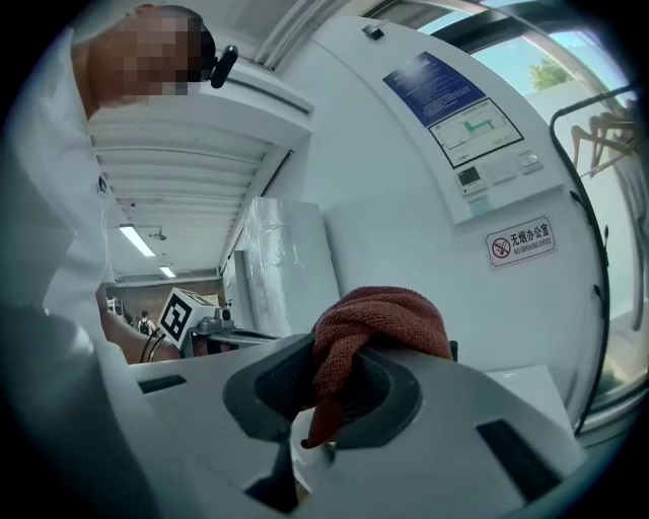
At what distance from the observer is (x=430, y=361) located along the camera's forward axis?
5.8 centimetres

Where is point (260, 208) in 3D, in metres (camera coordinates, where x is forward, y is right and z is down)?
(0.643, -0.299, -0.227)

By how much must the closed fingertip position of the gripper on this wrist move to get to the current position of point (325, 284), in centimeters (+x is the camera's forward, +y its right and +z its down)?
(63.1, 0.0, 7.2)

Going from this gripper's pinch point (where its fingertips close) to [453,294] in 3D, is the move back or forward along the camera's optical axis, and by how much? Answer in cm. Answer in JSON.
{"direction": "forward", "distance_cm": 35.1}

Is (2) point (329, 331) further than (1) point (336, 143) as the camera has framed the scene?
No

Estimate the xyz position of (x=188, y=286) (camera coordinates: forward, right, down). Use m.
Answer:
(4.195, -4.764, 0.958)

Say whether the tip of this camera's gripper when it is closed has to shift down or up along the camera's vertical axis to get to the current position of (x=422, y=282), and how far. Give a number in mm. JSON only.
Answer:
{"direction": "down", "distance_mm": 41}

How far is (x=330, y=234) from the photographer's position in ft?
3.01

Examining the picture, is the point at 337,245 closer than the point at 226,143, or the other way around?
the point at 337,245

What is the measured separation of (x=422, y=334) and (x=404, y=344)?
0.039 feet

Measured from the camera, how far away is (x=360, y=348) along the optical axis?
0.272 ft

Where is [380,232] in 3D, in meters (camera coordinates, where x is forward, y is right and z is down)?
(0.674, 0.247, -0.118)

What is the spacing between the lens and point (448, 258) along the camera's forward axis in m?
0.47

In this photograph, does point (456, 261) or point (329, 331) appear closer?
point (329, 331)

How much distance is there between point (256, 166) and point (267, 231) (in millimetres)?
1402

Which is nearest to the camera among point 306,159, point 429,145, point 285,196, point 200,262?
point 429,145

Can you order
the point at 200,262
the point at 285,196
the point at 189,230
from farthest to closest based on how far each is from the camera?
the point at 200,262 > the point at 189,230 > the point at 285,196

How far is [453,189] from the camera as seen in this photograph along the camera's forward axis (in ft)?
1.34

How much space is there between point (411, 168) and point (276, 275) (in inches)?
28.32

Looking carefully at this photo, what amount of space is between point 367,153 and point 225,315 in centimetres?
87.2

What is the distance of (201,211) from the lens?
1.92 metres

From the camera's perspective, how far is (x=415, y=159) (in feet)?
1.73

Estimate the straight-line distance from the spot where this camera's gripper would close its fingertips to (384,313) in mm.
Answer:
52

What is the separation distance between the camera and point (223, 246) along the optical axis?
3.42 m

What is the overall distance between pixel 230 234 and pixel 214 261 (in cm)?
219.1

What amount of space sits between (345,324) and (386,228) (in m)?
0.65

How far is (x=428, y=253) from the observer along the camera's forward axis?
53.0 cm
